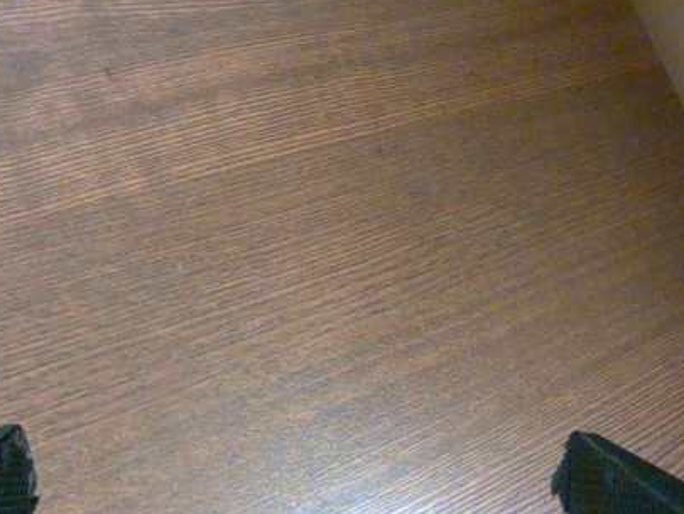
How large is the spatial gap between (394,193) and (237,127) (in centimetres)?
10.4

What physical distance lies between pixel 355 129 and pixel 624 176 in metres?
0.217

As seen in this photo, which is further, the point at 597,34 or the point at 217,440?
the point at 597,34

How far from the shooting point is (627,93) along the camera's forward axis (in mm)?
452

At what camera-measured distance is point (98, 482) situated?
242mm

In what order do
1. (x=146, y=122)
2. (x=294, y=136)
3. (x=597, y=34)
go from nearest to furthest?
(x=146, y=122)
(x=294, y=136)
(x=597, y=34)

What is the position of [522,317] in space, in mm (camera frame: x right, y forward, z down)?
(113, 355, 38)

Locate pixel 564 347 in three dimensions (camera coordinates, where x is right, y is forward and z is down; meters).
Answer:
(0.141, 0.361, 0.057)

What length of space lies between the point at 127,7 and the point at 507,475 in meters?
0.349

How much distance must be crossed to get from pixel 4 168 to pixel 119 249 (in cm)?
7.0

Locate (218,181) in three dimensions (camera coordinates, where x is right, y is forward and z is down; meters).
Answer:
(-0.069, 0.302, -0.042)

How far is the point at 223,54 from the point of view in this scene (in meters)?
0.325

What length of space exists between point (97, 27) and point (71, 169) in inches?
3.50

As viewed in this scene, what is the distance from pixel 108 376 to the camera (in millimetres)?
255

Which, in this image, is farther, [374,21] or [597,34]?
[597,34]

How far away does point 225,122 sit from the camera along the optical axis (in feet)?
1.029

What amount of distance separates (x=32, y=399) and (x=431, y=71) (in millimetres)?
314

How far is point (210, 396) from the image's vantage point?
0.270m

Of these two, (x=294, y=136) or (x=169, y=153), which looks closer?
(x=169, y=153)

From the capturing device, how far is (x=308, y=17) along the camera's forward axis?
35.6 cm

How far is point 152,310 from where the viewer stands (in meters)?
0.271

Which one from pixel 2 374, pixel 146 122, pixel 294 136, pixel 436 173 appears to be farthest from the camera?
pixel 436 173

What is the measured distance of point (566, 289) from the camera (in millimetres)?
374
